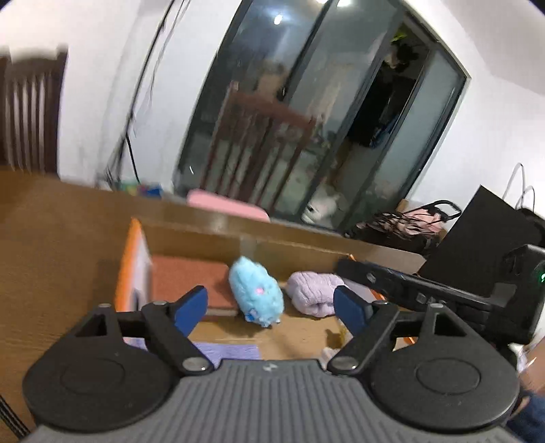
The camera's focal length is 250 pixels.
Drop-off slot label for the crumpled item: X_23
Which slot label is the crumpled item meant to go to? The crumpled item should go to slot X_23.
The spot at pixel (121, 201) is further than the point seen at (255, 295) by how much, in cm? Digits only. 10.7
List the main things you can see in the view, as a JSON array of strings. ["wooden tray with compartments", "crumpled blue item", "crumpled pale purple item", "black gripper", "brown table", "chair"]
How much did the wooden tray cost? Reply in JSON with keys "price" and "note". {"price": null, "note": "can't tell the price from a photo"}
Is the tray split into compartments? Yes, it has dividers.
